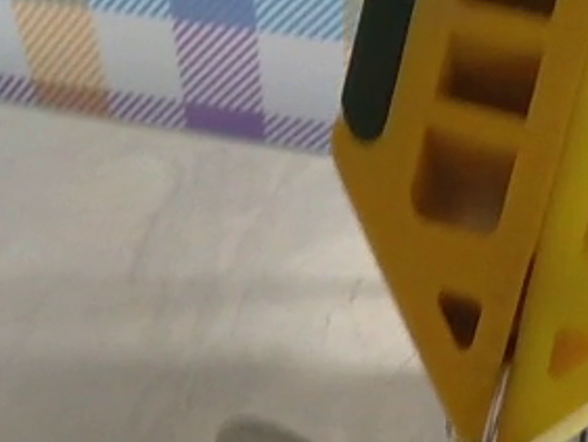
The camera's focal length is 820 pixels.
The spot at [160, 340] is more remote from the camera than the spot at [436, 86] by 50.0 centimeters.
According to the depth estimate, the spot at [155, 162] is 77.8 centimeters from the camera.
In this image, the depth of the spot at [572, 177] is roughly 8.4 centimeters.
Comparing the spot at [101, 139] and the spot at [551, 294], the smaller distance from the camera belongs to the spot at [551, 294].
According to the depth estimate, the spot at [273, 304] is 61.1 centimeters from the camera.
